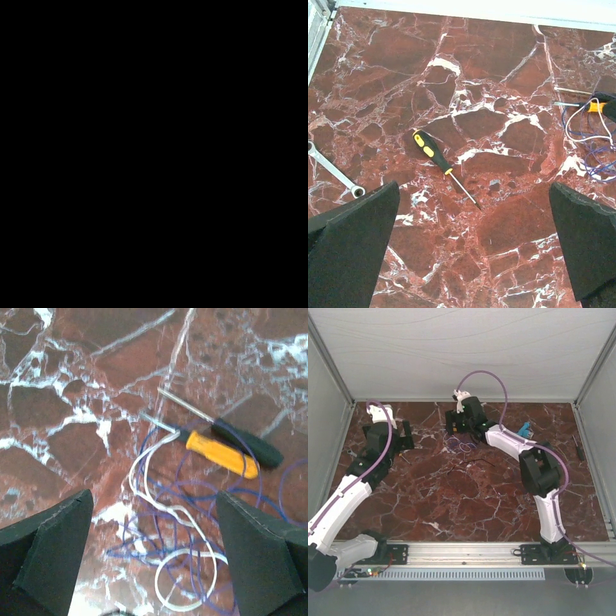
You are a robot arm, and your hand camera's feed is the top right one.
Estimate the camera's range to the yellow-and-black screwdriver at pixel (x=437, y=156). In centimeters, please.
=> 38.9
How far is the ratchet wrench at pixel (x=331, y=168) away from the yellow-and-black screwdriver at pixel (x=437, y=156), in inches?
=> 6.5
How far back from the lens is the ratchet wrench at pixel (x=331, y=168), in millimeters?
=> 400
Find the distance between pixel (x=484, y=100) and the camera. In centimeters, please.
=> 44.1
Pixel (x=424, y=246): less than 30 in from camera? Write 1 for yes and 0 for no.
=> 1
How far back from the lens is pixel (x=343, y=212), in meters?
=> 0.099
